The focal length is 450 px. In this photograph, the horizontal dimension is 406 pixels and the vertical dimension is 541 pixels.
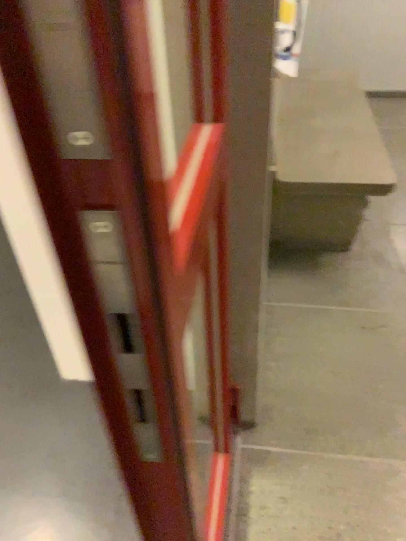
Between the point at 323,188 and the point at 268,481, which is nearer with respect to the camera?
the point at 268,481

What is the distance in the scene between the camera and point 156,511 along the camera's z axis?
1.95ft

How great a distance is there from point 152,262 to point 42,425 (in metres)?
1.42

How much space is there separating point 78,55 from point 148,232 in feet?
0.42

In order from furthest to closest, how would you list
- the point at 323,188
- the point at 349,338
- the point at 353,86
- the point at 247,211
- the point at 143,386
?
the point at 353,86, the point at 323,188, the point at 349,338, the point at 247,211, the point at 143,386

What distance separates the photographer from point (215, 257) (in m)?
1.05

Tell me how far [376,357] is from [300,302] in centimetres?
40

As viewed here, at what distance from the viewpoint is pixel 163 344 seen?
415mm

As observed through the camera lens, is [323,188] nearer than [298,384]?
No

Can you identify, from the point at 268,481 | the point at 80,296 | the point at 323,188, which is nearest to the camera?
the point at 80,296

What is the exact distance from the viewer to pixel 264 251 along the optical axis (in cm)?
216

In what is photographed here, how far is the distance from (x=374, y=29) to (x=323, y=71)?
0.97 meters

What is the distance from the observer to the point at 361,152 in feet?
6.96

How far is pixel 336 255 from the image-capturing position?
225 cm

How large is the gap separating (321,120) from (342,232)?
2.18 feet

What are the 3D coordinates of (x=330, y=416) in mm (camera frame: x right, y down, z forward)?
(433, 515, 1543)

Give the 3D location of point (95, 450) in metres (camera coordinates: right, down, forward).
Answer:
(-0.35, 0.60, 1.48)

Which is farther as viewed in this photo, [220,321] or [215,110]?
[220,321]

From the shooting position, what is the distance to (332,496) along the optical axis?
1.33 meters

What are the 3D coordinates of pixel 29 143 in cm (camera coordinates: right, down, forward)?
(-12, -9, 32)

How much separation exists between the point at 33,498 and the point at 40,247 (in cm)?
76

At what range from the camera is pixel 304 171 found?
2.01 metres

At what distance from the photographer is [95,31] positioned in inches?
9.8
